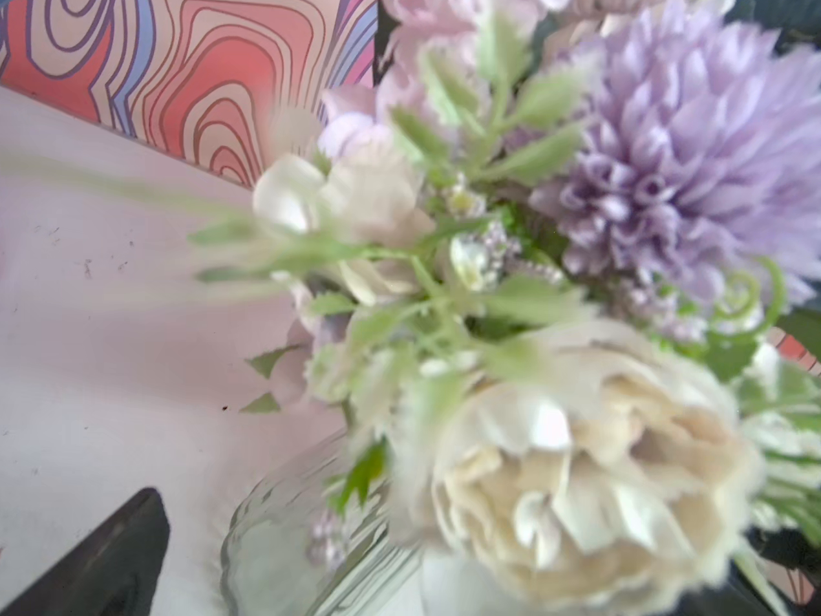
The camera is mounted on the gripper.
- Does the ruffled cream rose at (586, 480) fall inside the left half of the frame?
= no
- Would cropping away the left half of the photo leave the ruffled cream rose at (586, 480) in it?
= yes
